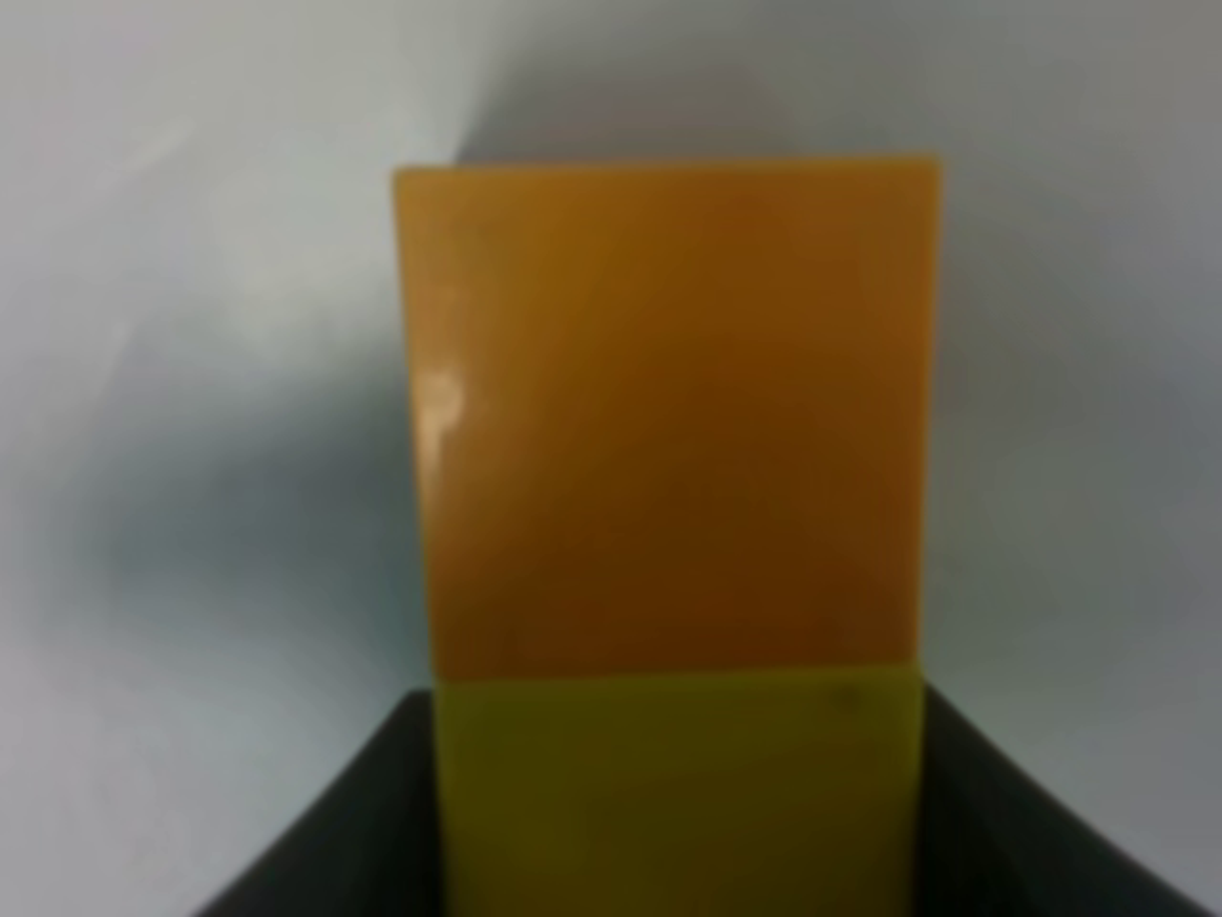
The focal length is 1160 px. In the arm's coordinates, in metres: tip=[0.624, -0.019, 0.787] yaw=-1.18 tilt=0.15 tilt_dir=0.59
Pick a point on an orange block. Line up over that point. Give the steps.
Orange block: pixel (669, 409)
Where the gripper would land: (639, 749)
Offset right in the image: about 0.001 m
Offset up in the image: about 0.037 m
Image right, in the arm's axes = (cos(yaw), sin(yaw)) = (cos(-1.18), sin(-1.18)) = (0.381, -0.925)
Image up, in the arm's axes = (-sin(yaw), cos(yaw)) = (0.925, 0.381)
Move = offset right * image right + offset up * image up = 0.001 * (0.381, -0.925) + 0.037 * (0.925, 0.381) = (0.035, 0.013) m
New position = tip + move = (0.624, -0.019) + (0.035, 0.013) = (0.659, -0.006) m
Length of the move = sqrt(0.035^2 + 0.013^2) = 0.037 m
Lined up already (within 0.02 m)? 0.037 >= 0.02, so no
